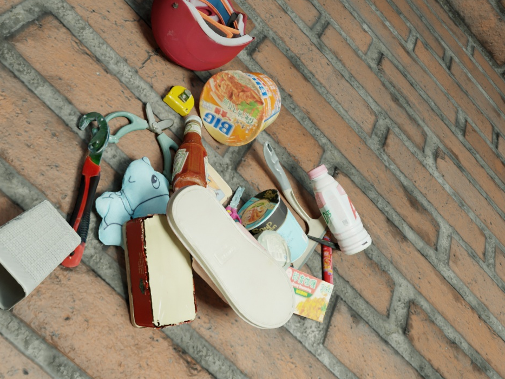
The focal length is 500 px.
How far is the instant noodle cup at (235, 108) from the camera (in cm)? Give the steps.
Edges: (199, 108), (280, 108)
Real size parallel to the image plane ~ 16.8 cm
Size in the image = 280 - 199 = 81 px
Distance = focal length * real size / size in the image = 500 * 16.8 / 81 = 103.7 cm
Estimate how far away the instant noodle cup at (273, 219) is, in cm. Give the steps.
Edges: (253, 196), (295, 261)
Real size parallel to the image plane ~ 14.7 cm
Size in the image = sqrt((295 - 253)**2 + (261 - 196)**2) = 77 px
Distance = focal length * real size / size in the image = 500 * 14.7 / 77 = 95.5 cm
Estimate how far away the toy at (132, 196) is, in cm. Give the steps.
Edges: (98, 238), (164, 176)
Real size parallel to the image plane ~ 15.0 cm
Size in the image = sqrt((164 - 98)**2 + (238 - 176)**2) = 91 px
Distance = focal length * real size / size in the image = 500 * 15.0 / 91 = 82.4 cm
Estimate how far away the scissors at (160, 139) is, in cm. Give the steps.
Edges: (104, 117), (171, 159)
Real size parallel to the image plane ~ 14.4 cm
Size in the image = sqrt((171 - 104)**2 + (159 - 117)**2) = 79 px
Distance = focal length * real size / size in the image = 500 * 14.4 / 79 = 91.1 cm
